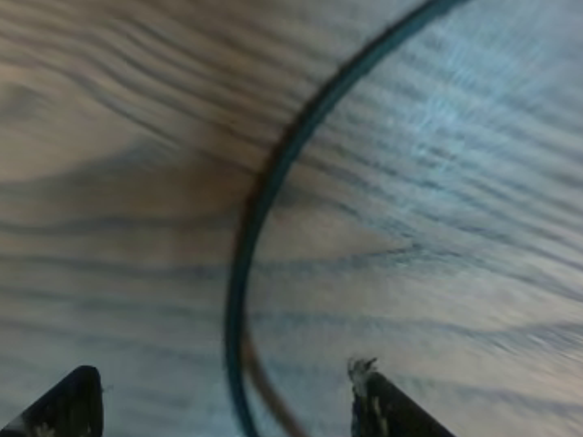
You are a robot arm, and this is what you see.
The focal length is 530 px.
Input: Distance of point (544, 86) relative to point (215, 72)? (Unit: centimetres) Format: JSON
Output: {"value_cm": 6.8}
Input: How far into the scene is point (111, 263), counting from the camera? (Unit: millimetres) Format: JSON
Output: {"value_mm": 119}
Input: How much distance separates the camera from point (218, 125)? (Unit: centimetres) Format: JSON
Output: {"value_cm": 11.3}
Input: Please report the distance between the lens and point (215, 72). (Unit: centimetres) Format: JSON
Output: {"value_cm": 11.0}
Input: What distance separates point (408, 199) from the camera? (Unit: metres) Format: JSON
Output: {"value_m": 0.118}
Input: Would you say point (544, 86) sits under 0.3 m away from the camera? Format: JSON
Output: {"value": true}
